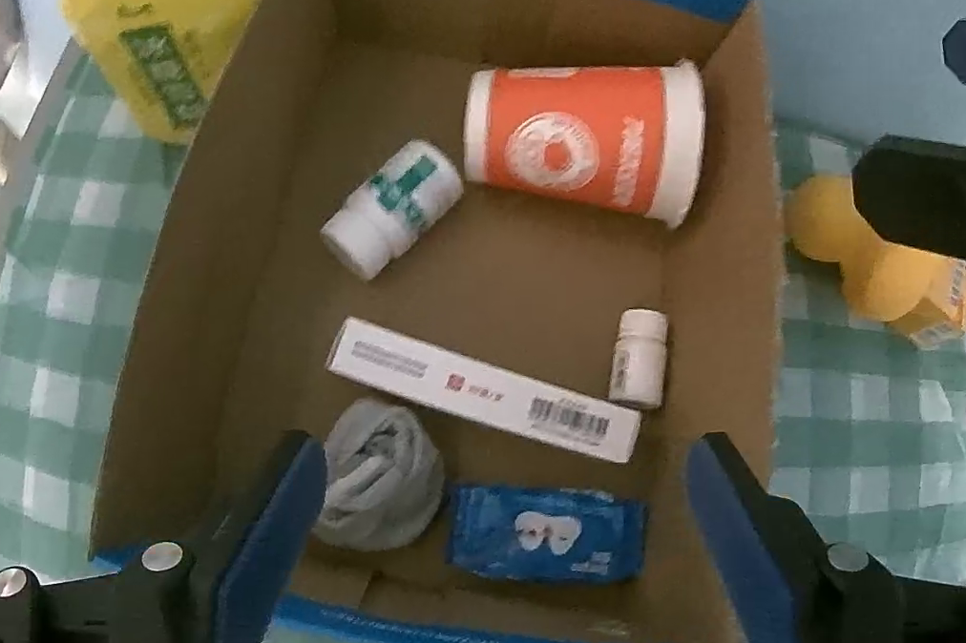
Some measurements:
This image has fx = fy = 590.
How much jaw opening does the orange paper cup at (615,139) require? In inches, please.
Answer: 2.5 inches.
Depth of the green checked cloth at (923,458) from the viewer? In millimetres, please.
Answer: 305 millimetres.
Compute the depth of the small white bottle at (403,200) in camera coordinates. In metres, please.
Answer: 0.269 metres.
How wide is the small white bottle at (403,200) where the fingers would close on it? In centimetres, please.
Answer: 3.7 centimetres.
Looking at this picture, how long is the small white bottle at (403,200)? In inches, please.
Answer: 2.7 inches.
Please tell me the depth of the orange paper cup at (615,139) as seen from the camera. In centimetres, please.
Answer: 25.0 centimetres.
